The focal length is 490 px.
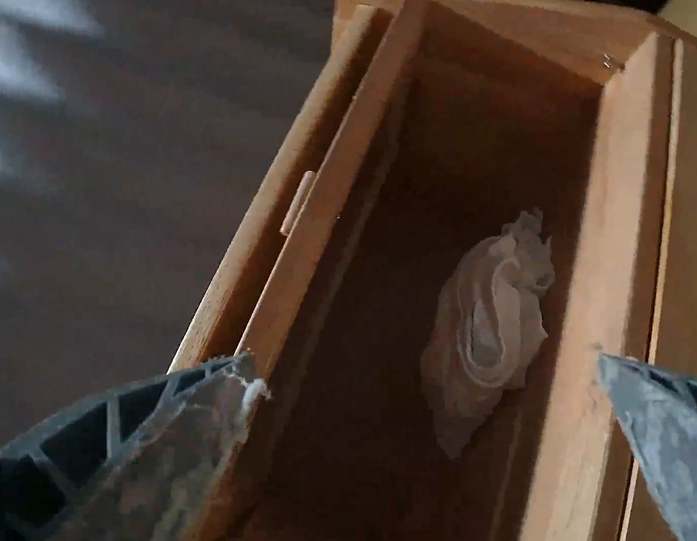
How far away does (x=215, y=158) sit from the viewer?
1172 mm

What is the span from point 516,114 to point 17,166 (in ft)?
3.971

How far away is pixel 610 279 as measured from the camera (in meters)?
0.248

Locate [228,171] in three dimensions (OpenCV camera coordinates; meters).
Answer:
(-0.282, -0.228, 1.163)

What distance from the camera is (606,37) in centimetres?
30.3

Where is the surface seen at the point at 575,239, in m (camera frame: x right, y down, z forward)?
(0.154, -0.020, 0.316)

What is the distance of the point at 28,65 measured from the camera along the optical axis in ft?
4.080

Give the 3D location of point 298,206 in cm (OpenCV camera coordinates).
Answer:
(-3.0, -3.7, 29.0)

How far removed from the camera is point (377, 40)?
1.184 feet

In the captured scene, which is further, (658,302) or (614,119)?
(614,119)

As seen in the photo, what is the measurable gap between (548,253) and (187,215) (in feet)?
3.103

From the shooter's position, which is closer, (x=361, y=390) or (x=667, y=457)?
(x=667, y=457)

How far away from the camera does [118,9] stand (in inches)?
51.52

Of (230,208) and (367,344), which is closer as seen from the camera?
(367,344)

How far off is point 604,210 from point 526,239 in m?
0.069

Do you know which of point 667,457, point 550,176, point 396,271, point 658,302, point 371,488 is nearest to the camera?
point 667,457

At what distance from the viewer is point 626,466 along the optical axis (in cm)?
19.4

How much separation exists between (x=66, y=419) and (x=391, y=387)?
0.489 meters

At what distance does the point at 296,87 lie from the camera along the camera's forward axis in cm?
123.9

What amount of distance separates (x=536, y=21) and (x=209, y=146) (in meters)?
0.988

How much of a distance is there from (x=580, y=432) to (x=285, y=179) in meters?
0.224

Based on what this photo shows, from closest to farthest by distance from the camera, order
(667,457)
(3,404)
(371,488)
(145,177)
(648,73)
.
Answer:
(667,457) < (648,73) < (371,488) < (3,404) < (145,177)

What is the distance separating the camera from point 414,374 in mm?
554
